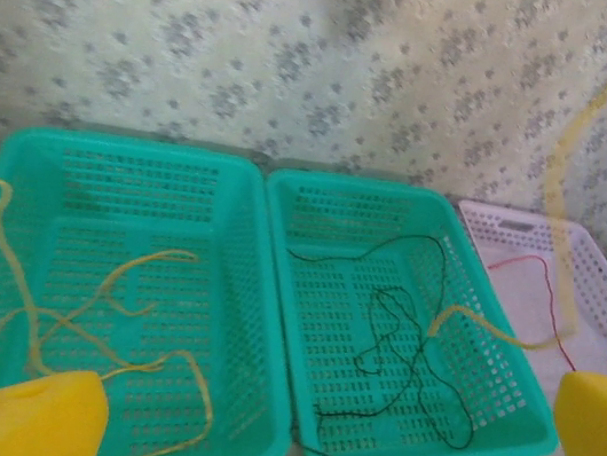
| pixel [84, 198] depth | 528 mm |
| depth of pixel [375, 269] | 631 mm |
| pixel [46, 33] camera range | 442 mm |
